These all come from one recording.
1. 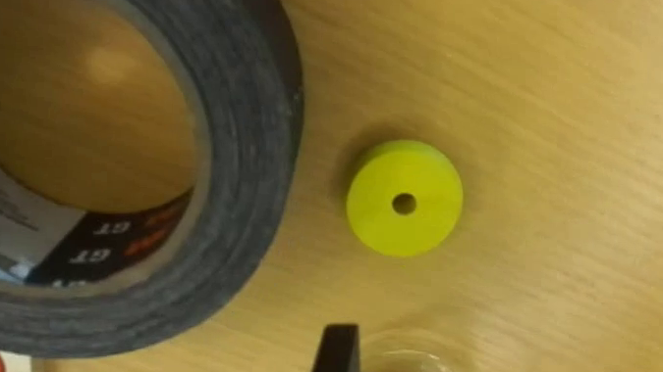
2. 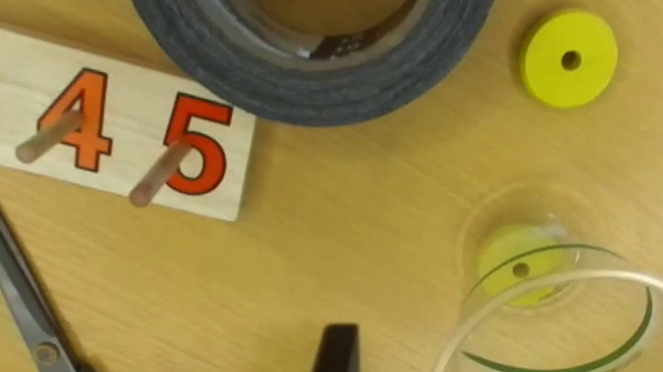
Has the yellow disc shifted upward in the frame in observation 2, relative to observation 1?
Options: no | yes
yes
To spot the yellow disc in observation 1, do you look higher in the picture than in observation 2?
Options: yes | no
no
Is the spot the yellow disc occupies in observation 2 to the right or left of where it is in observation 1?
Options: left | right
right
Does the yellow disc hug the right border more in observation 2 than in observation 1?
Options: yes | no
yes
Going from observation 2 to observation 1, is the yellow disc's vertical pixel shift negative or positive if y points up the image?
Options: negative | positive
negative
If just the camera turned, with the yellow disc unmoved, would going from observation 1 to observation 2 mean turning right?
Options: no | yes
no
